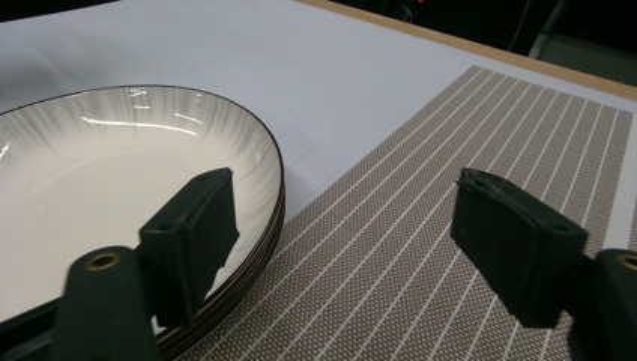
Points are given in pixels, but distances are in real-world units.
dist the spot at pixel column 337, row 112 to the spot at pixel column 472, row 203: 8 inches
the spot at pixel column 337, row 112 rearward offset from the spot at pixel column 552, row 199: 3 inches
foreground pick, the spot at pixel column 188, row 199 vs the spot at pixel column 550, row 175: The spot at pixel column 188, row 199
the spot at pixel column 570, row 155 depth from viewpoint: 10 inches
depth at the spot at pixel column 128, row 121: 9 inches
